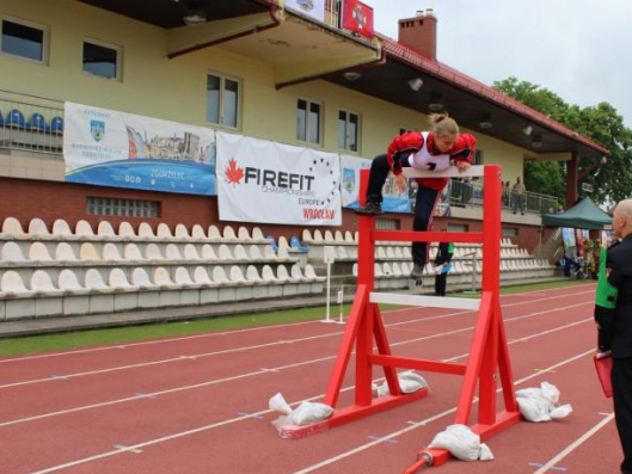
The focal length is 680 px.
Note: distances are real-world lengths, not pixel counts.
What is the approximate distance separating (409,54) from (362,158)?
3.81 m

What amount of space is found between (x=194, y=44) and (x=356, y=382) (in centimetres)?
1282

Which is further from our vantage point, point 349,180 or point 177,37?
point 349,180

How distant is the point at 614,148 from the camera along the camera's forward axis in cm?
5876

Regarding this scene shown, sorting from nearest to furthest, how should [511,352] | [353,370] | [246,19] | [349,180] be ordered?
[353,370] < [511,352] < [246,19] < [349,180]

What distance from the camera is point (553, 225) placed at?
31.8m

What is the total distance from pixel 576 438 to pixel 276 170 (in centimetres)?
1316

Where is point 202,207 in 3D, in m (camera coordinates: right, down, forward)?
(-2.74, -0.72, 16.83)

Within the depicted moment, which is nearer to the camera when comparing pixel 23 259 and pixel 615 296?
pixel 615 296

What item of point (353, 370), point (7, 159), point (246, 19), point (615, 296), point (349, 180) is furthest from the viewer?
point (349, 180)

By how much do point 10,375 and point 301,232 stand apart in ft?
39.7

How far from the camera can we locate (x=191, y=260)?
1508 cm

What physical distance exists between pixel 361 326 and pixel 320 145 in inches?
662

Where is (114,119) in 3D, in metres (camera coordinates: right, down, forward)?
(-4.10, -2.39, 14.29)

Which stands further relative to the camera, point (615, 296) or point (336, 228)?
point (336, 228)

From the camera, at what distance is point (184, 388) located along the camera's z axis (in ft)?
24.7

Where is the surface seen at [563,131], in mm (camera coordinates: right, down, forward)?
(11677, -4970, 31622)

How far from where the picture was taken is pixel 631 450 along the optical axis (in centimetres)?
429

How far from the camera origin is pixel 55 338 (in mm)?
10874

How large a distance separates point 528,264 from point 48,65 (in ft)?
72.4

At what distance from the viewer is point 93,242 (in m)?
13.9

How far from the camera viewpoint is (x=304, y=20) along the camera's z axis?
16712 mm

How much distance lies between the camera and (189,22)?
1584 centimetres
